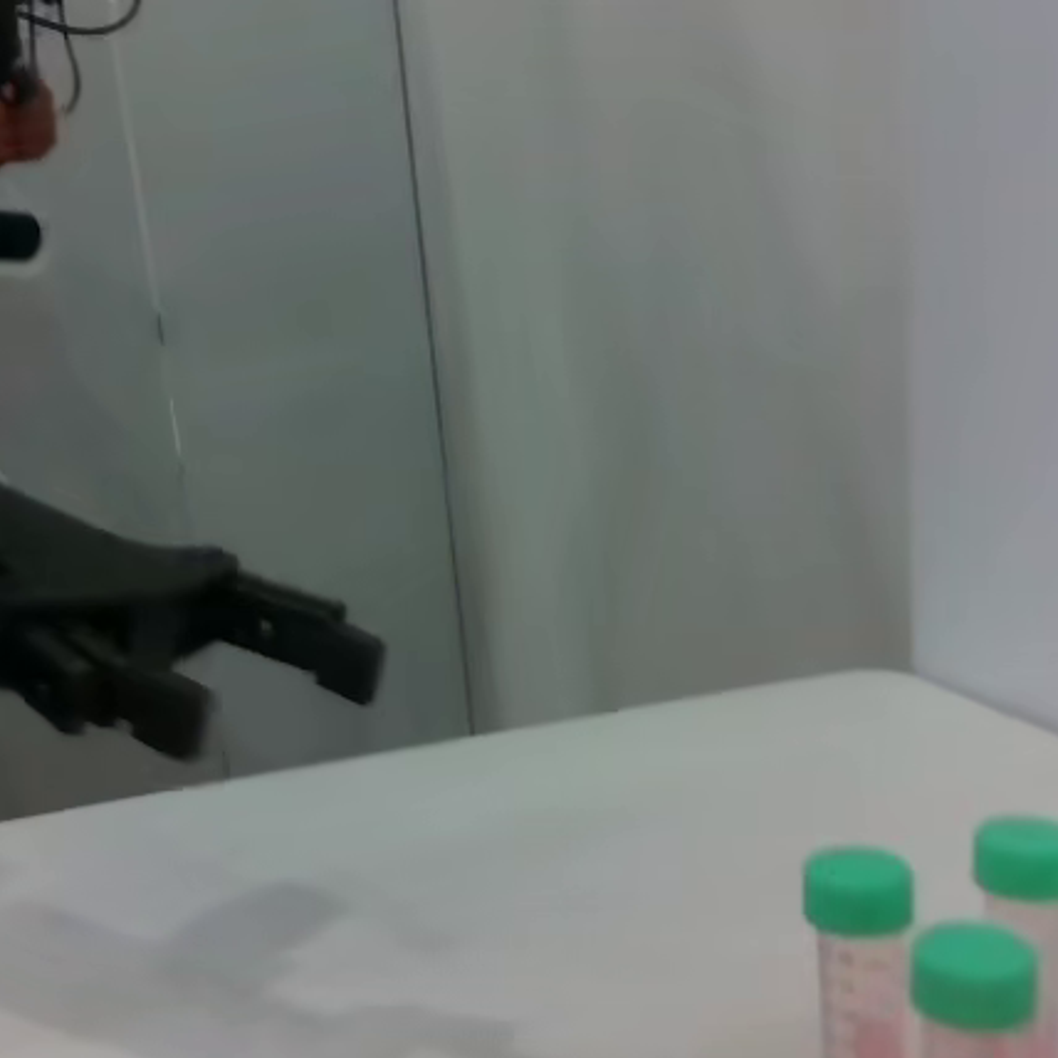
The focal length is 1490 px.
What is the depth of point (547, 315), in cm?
172.5
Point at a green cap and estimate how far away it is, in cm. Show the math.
Position in the image: (977, 975)
Endpoints: (975, 923), (975, 1029)
Apparent size = 1029 - 923 = 106 px
True size ≈ 2.3 cm
Distance = focal length · true size / apparent size = 1490 · 2.3 / 106 = 32.3 cm
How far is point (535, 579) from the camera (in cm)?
189.7
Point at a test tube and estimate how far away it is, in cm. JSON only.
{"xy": [856, 888], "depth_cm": 34.7}
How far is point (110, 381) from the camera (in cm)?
215.6
